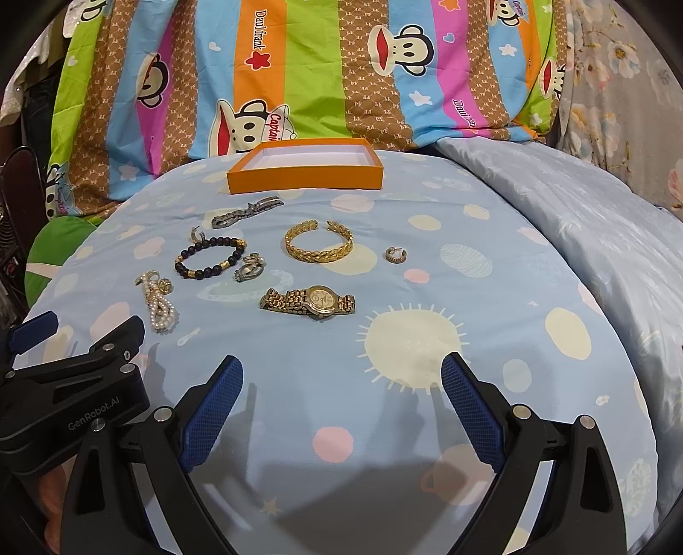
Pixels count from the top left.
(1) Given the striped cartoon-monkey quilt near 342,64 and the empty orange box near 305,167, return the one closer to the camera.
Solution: The nearer one is the empty orange box.
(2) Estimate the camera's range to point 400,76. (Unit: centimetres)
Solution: About 53.3 centimetres from the camera.
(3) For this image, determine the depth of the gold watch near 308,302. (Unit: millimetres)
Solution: Depth: 167 millimetres.
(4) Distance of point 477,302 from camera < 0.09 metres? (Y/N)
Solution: N.
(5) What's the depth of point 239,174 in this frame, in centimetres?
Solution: About 30.3 centimetres.
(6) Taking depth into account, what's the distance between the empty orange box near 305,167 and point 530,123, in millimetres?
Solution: Approximately 951 millimetres.
